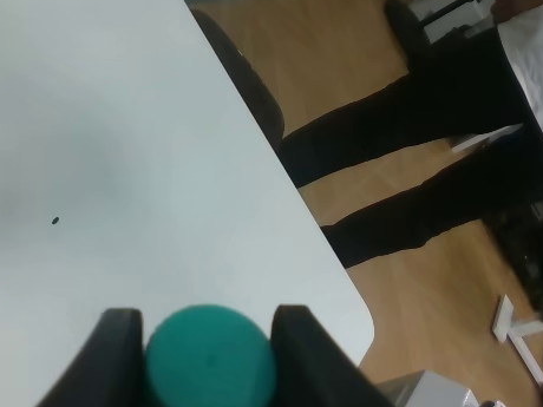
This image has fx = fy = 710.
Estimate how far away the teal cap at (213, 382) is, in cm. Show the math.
True size ≈ 1.9 cm
Opposite edges: (145, 381), (273, 384)
Size in pixels = √((273 − 145)² + (384 − 381)²) = 128 px
Distance from the camera = focal length × true size ÷ size in pixels = 710 × 1.9 ÷ 128 = 10.5 cm
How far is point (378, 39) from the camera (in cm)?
337.8
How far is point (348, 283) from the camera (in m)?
0.70
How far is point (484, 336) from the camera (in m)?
2.60
